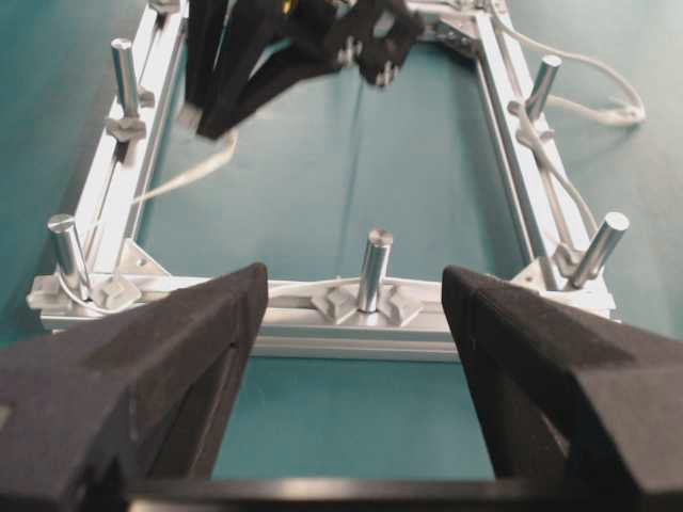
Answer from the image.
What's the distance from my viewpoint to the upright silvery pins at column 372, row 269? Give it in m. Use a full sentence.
The upright silvery pins at column 372, row 269 is at a depth of 0.335 m.
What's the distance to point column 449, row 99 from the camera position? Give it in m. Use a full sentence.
Along the camera's viewing axis, point column 449, row 99 is 0.547 m out.
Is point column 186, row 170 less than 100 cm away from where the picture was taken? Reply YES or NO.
YES
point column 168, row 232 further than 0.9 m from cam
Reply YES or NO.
NO
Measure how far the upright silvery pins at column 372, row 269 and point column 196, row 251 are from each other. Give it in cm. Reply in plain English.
Straight-line distance, the upright silvery pins at column 372, row 269 to point column 196, row 251: 13.2 cm.
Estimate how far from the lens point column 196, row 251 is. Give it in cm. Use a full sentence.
From the viewpoint of this photo, point column 196, row 251 is 41.7 cm away.
